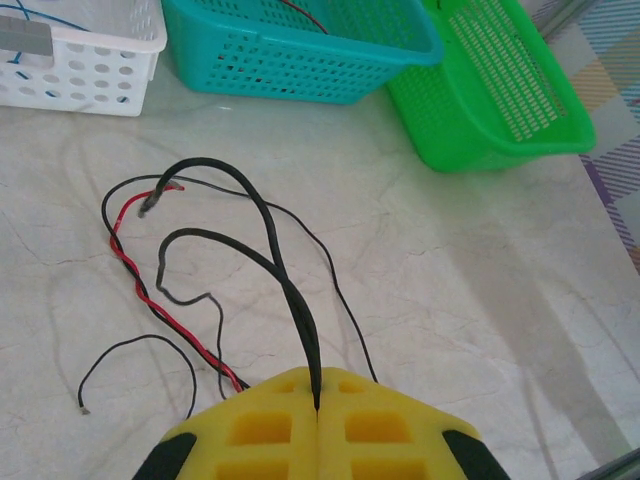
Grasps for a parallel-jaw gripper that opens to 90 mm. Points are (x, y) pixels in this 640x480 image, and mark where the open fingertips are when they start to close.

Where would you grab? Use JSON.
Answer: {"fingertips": [[201, 195], [265, 178]]}

